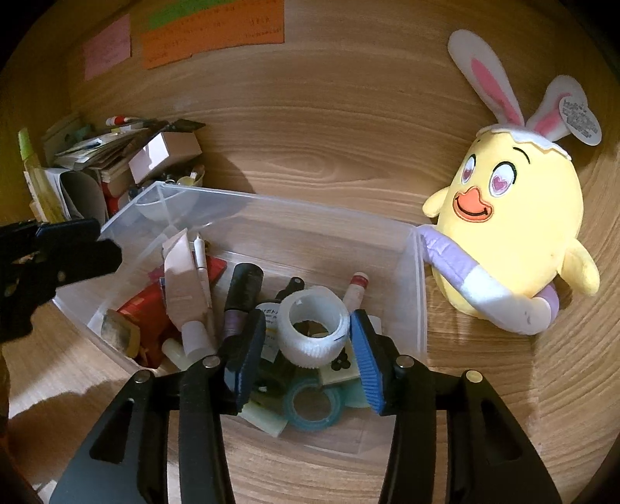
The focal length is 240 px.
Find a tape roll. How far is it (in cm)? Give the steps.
Position in the image: (319, 305)
Endpoints: (278, 327), (348, 327)
Span in the image = 348 − 278 = 70 px
Actual span ≈ 3.3 cm
Depth = focal length × actual span / span in the image = 240 × 3.3 / 70 = 11.3 cm
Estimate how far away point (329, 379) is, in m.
0.125
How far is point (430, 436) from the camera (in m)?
0.042
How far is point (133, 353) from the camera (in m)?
0.125
